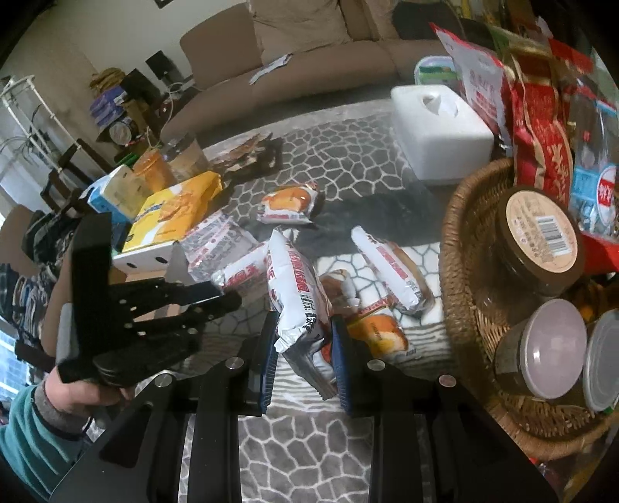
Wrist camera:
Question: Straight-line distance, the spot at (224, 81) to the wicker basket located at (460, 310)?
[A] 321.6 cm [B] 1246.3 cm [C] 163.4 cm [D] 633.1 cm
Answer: [C] 163.4 cm

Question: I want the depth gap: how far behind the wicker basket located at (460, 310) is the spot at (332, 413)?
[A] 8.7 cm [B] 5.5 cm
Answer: [B] 5.5 cm

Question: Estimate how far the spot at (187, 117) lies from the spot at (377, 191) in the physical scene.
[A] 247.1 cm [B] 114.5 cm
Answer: [B] 114.5 cm

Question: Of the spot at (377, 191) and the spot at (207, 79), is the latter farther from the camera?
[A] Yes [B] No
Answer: [A] Yes

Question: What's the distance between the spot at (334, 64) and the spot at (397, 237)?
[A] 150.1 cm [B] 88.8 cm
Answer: [B] 88.8 cm

